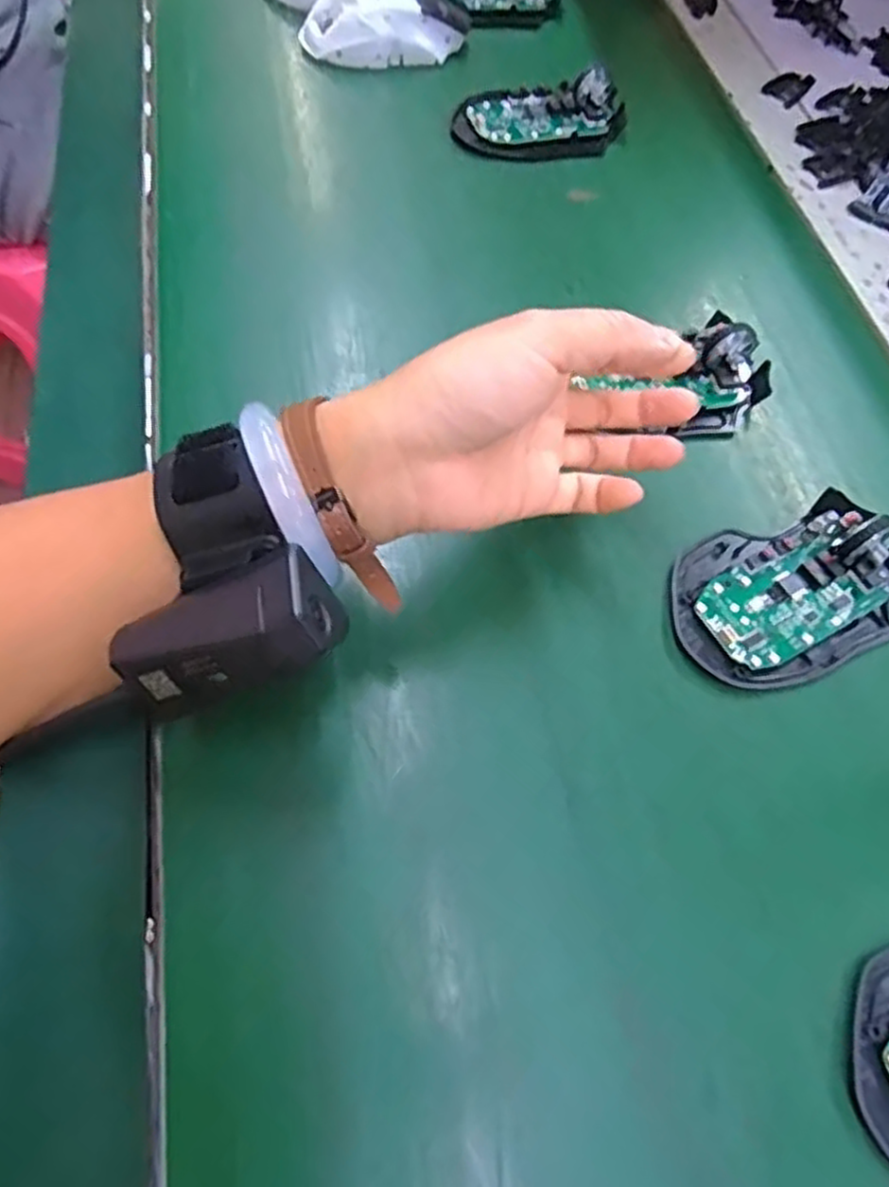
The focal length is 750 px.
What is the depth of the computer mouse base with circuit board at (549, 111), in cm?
48.1
